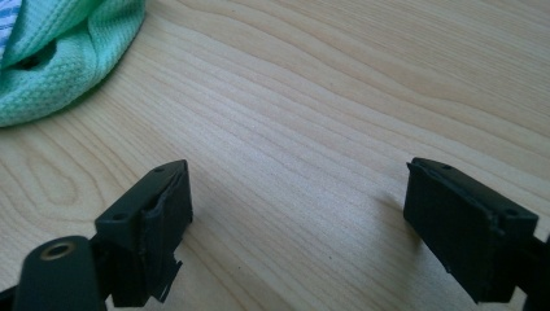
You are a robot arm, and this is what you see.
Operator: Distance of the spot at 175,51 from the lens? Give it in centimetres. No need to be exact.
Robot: 14 cm
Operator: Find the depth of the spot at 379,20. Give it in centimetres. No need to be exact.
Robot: 16 cm
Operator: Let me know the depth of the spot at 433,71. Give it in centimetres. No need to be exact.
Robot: 14 cm
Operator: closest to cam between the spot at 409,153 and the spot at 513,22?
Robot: the spot at 409,153
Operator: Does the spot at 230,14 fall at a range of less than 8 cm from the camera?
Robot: no
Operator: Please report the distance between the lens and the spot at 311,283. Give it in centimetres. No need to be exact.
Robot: 9 cm
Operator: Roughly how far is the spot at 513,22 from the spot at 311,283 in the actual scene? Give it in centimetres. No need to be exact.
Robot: 18 cm
